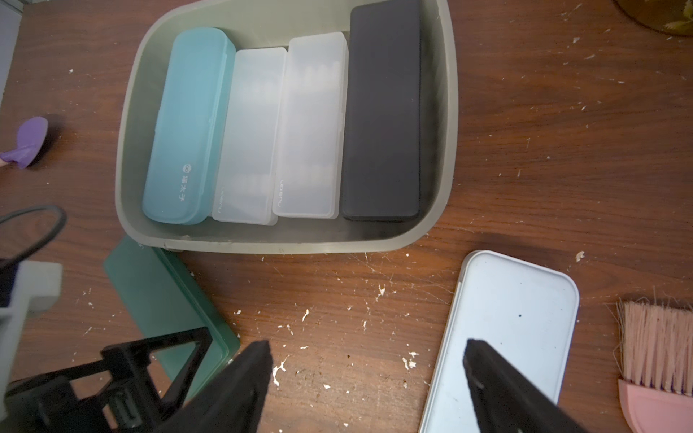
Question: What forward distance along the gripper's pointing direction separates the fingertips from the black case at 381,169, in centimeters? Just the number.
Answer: 15.8

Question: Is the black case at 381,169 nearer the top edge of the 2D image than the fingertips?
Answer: yes

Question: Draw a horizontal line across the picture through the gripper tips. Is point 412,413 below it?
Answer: yes

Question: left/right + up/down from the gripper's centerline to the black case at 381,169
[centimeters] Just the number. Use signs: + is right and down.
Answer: 2.3, -2.5

